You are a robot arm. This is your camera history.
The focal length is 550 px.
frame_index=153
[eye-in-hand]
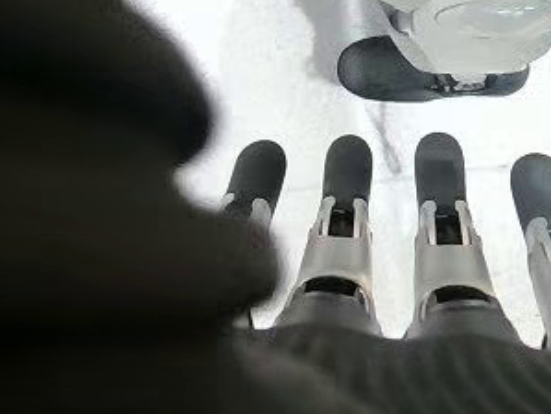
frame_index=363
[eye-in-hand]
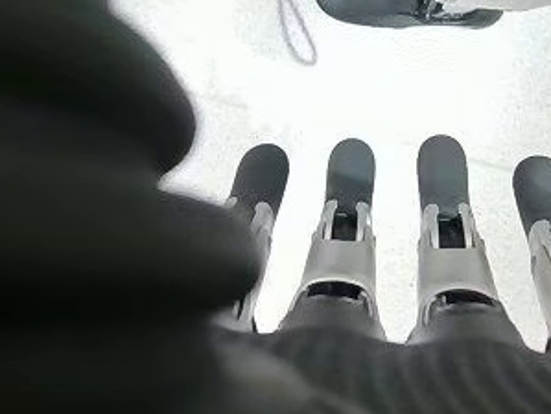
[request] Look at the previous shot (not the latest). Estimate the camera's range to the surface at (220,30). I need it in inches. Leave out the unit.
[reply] 21.4
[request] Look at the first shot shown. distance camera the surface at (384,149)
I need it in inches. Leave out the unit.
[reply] 20.5
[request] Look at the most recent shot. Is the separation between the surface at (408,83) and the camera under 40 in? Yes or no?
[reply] Yes
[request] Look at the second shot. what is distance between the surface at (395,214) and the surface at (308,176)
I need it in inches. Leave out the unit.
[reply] 3.8
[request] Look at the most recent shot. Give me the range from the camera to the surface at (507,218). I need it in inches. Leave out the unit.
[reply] 20.7
